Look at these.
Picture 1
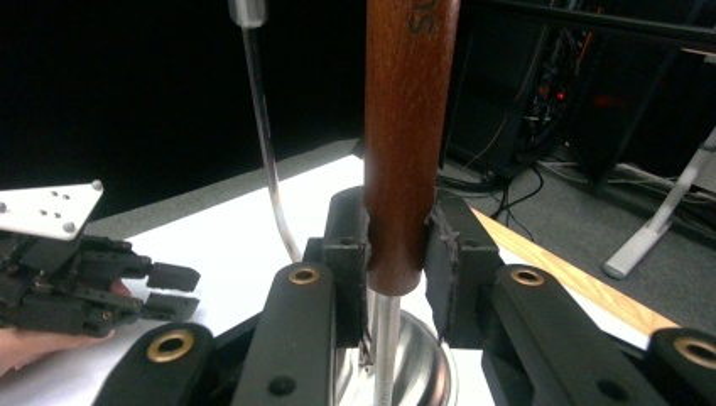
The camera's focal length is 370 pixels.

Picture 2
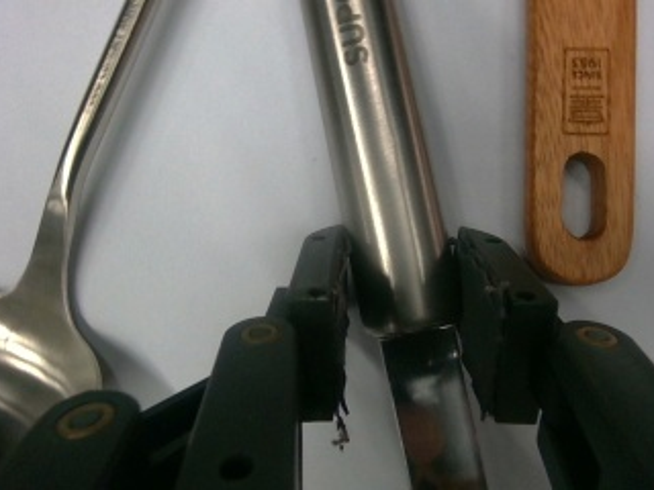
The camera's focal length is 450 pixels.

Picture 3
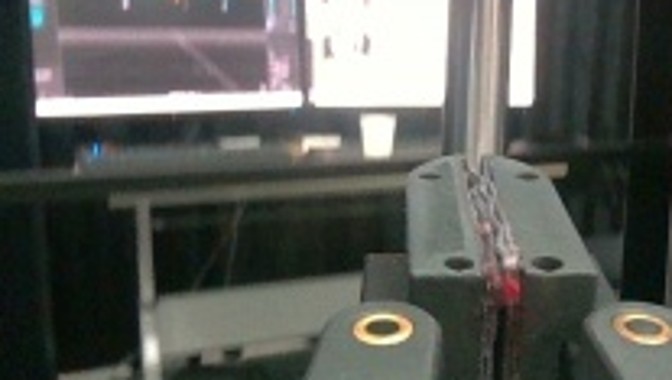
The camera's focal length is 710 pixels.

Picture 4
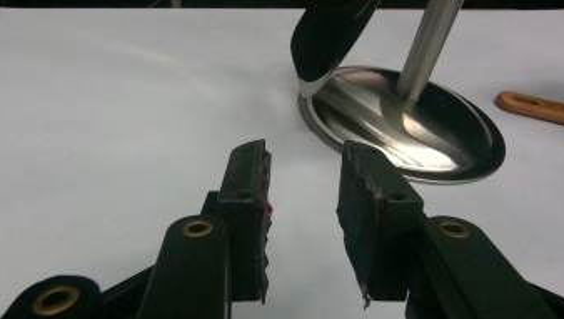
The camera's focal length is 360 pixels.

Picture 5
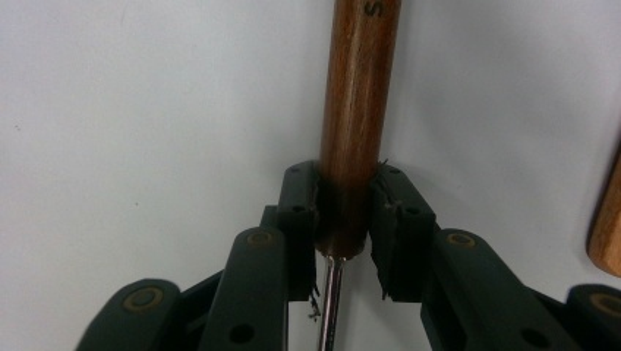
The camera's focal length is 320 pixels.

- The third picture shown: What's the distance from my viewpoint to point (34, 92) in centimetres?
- 149 centimeters
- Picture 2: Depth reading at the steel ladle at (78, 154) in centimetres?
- 11 centimeters
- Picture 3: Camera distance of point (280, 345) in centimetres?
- 230 centimeters
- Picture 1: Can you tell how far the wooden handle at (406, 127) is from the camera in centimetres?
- 8 centimeters
